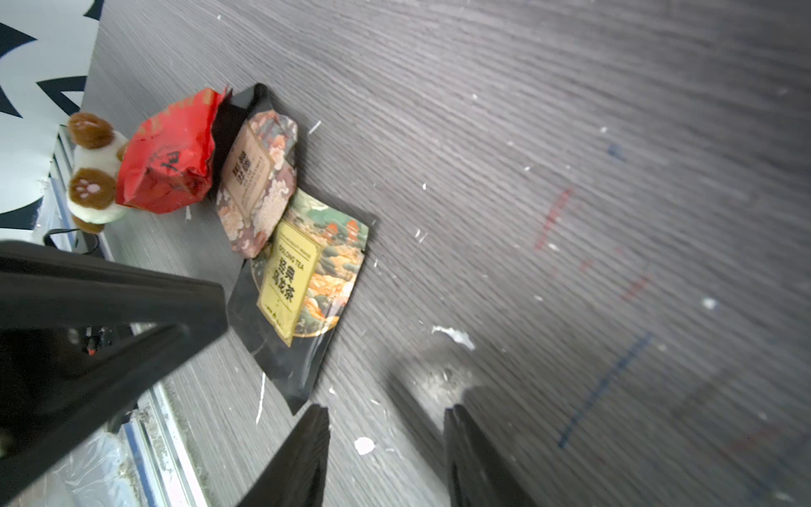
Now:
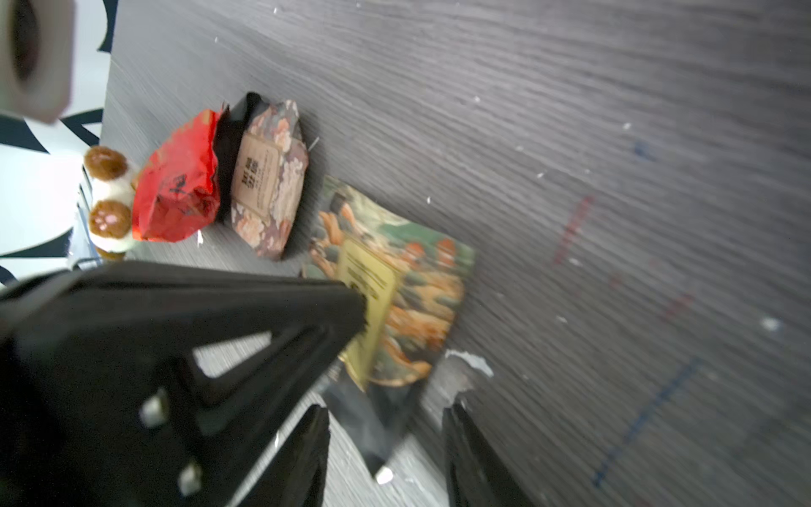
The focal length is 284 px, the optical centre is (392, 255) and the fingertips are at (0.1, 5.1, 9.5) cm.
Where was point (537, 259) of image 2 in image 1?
[520, 243]
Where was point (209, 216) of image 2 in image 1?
[198, 196]
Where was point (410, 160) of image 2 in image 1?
[409, 148]
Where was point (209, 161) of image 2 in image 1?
[206, 143]
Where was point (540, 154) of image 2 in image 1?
[528, 149]
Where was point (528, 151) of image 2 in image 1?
[518, 146]
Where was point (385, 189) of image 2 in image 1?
[383, 174]
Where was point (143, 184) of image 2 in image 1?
[132, 151]
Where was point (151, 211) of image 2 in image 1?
[139, 180]
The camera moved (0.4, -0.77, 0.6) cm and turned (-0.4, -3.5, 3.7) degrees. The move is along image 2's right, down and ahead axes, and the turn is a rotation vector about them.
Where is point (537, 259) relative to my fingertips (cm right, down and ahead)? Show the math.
Same point in image 1: (520, 243)
Lens distortion: small
With the camera's turn undone = (520, 243) rotated by (0.4, 3.5, -3.7) degrees = (540, 232)
Shift in y = 232 − 259 = -27 px
Pixels from centre = 232 − 255 = -23 px
Depth = (focal length × move down − pixels from centre × move ahead) ÷ shift = (284 × (-0.77) − (-23) × 0.6) ÷ (-27) = (-218.68 − (-13.8)) ÷ (-27) = -204.88 ÷ (-27) = 7.6 cm
Right of the camera = (x − centre x) × depth ÷ focal length = (537 − 392) × 7.6 ÷ 284 = 3.9 cm
Down from the camera = (y − centre y) × depth ÷ focal length = (259 − 255) × 7.6 ÷ 284 = 0.1 cm
Offset = (right, down, depth) − fingertips = (3.9, 0.1, 7.6) − (0.1, 5.1, 9.5) = (3.8, -5.0, -1.9) cm
Between the fingers? no
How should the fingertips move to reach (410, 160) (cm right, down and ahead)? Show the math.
Same point in image 1: (409, 148)
Lens distortion: small
With the camera's turn undone = (409, 148) rotated by (0.4, 3.5, -3.7) degrees = (419, 144)
Shift in y = 144 − 160 = -16 px
Pixels from centre = 144 − 255 = -111 px
Depth = (focal length × move down − pixels from centre × move ahead) ÷ shift = (284 × (-0.77) − (-111) × 0.6) ÷ (-16) = (-218.68 − (-66.6)) ÷ (-16) = -152.08 ÷ (-16) = 9.5 cm
Right of the camera ≈ 0.6 cm
Down from the camera ≈ -3.0 cm
Offset = (right, down, depth) − fingertips = (0.6, -3.0, 9.5) − (0.1, 5.1, 9.5) = (0.5, -8.1, 0.0) cm
Between the fingers? no
